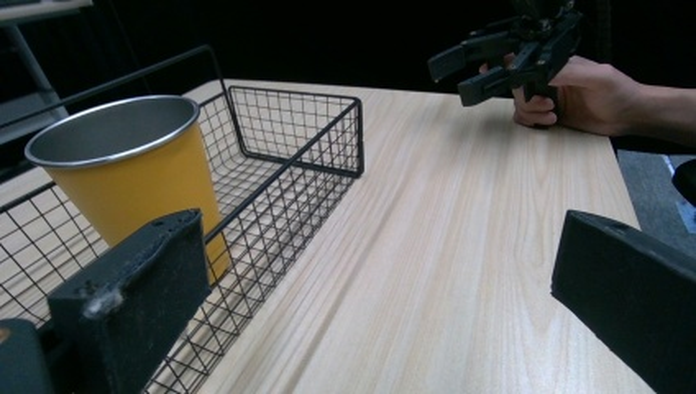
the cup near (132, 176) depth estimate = 17 centimetres.
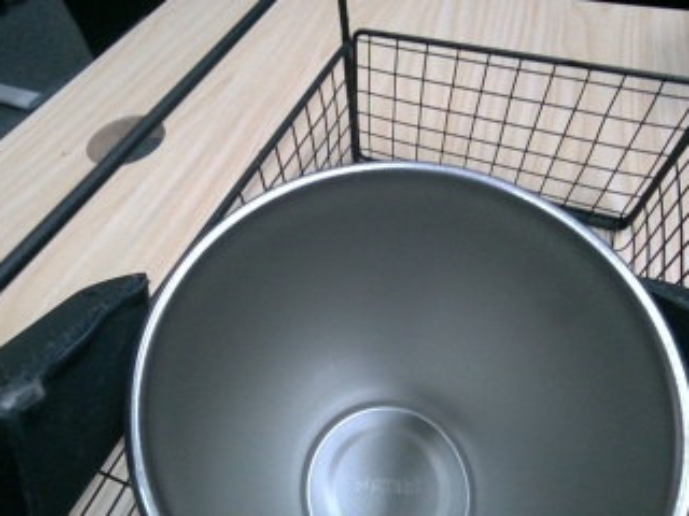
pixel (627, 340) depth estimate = 7 centimetres.
